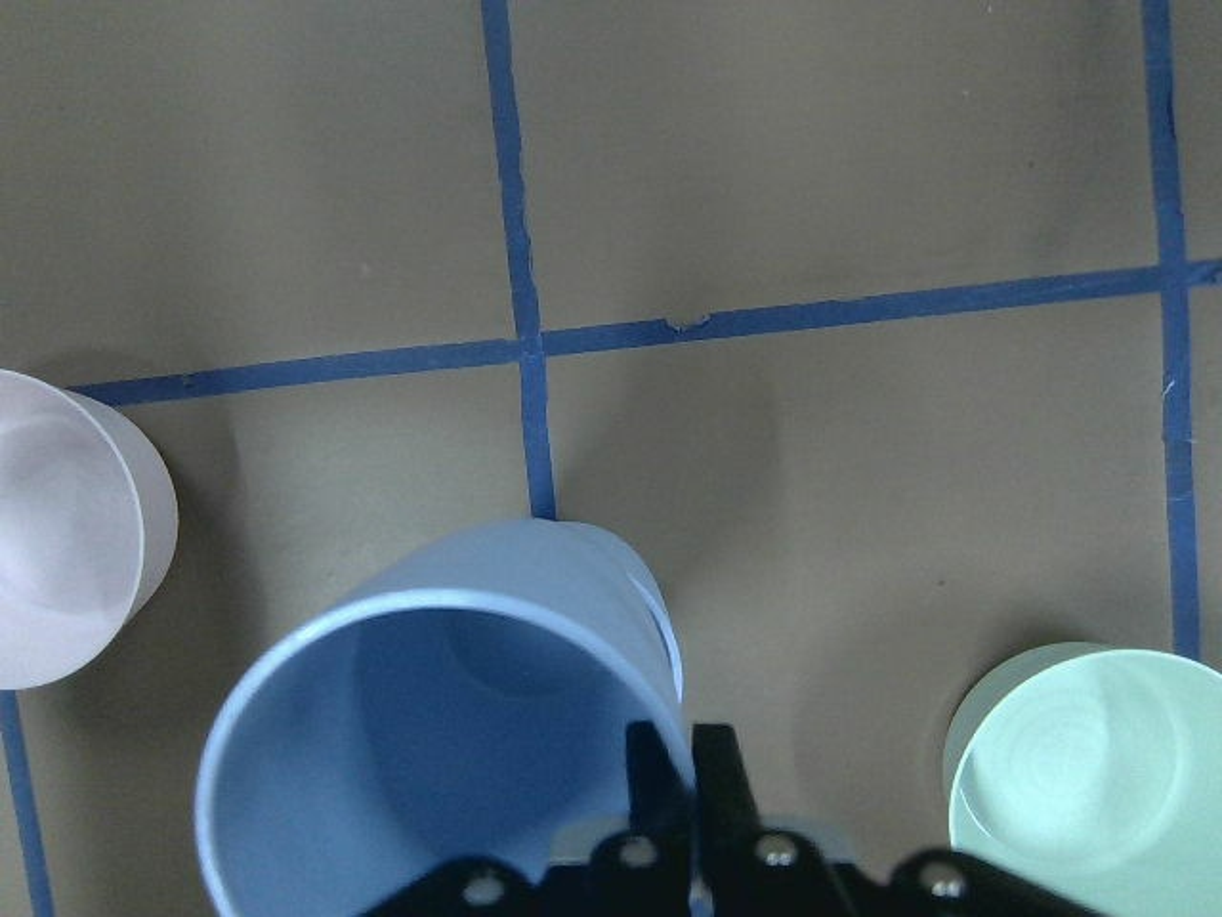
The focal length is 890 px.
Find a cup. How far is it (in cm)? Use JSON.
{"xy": [86, 491], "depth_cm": 35.0}
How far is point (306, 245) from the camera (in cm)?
34.5
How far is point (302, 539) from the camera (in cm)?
35.6
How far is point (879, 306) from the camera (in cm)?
33.7
